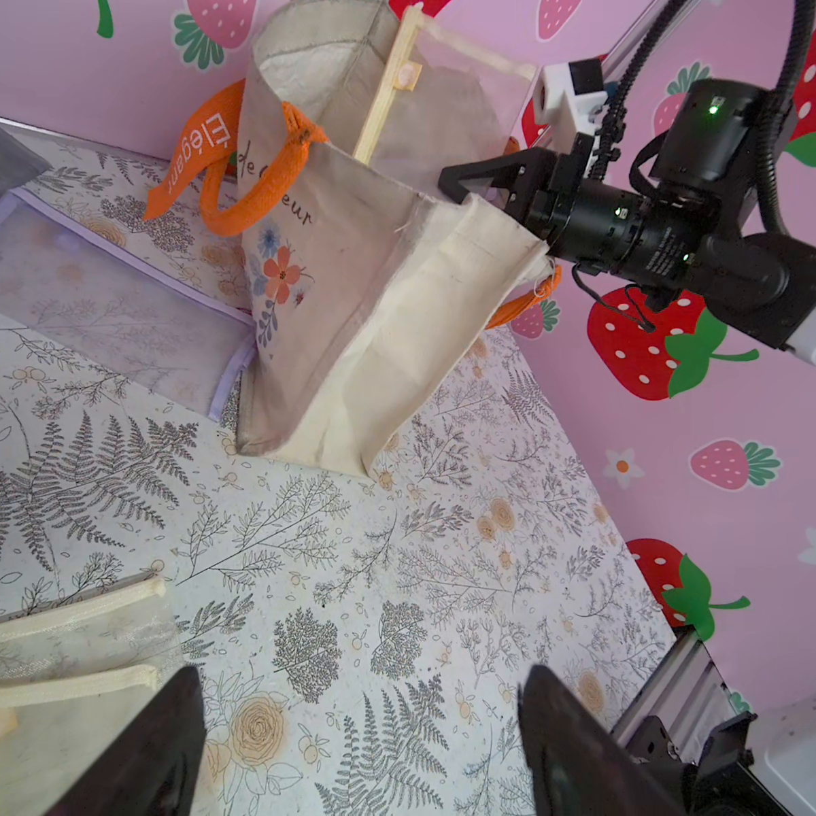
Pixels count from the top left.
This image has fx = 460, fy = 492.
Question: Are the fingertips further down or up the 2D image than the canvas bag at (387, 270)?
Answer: The fingertips are further down in the 2D image.

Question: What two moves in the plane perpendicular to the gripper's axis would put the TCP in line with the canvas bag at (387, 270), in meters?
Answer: The gripper should go 0.011 meters right and 0.039 meters up.

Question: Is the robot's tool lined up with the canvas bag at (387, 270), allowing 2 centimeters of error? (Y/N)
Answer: N.

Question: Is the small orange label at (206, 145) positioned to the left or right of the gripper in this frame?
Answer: Going by the photo, left.

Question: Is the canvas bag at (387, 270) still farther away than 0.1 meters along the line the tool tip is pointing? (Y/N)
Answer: Y.

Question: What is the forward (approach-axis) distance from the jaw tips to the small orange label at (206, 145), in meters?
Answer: It's 0.369 meters.

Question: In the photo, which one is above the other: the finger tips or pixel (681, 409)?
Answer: Pixel (681, 409) appears above the finger tips in the photo.

